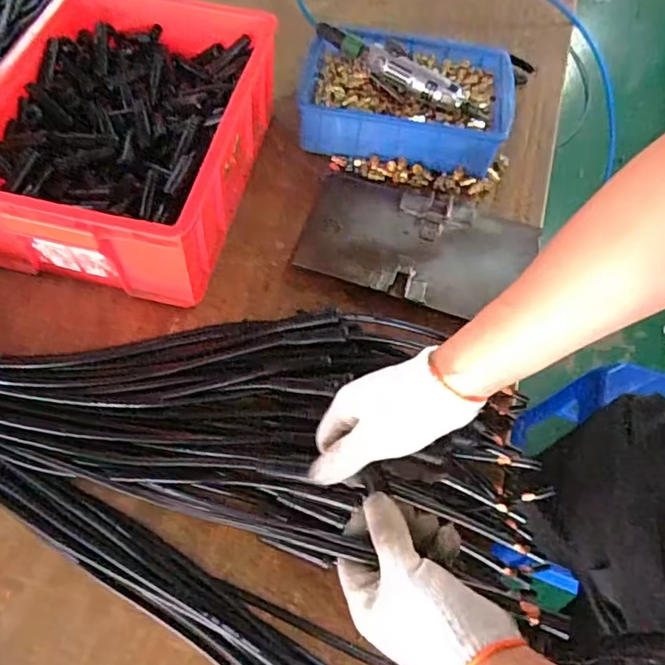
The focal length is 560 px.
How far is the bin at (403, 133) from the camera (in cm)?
83.3
